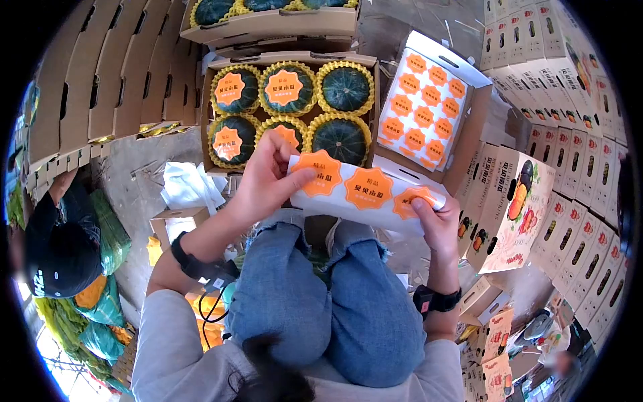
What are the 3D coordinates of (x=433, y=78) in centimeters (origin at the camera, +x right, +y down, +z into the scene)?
(30.1, -33.8, 39.9)

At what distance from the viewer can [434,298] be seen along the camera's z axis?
27.9cm

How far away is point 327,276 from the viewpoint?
0.39 metres

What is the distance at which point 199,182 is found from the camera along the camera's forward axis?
57.0 cm

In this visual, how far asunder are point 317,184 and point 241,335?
19.6cm

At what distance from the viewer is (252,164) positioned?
0.22 metres

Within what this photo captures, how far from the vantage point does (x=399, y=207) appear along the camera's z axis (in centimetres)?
26.0

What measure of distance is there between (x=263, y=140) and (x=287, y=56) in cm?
17.8

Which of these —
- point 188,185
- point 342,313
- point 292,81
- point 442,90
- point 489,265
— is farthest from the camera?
point 188,185

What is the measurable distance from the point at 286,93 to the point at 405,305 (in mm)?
346

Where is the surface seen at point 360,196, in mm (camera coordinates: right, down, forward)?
(51, -13, 255)

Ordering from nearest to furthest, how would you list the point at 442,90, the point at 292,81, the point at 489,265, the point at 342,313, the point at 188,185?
the point at 342,313 < the point at 292,81 < the point at 489,265 < the point at 442,90 < the point at 188,185

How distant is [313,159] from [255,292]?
16.2 centimetres

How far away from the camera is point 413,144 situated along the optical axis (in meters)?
0.48

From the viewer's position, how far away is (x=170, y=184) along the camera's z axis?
58.7cm

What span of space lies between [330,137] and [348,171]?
0.11m

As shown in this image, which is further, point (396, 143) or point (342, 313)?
point (396, 143)

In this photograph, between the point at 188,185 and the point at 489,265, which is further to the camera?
the point at 188,185

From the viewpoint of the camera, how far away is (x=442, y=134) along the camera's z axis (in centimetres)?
45.3

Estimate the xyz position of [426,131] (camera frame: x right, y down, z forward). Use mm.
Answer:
(279, -196, 459)

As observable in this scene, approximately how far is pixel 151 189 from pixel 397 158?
88.5 centimetres

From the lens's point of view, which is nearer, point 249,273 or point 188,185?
point 249,273

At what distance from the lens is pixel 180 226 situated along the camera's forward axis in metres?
0.59
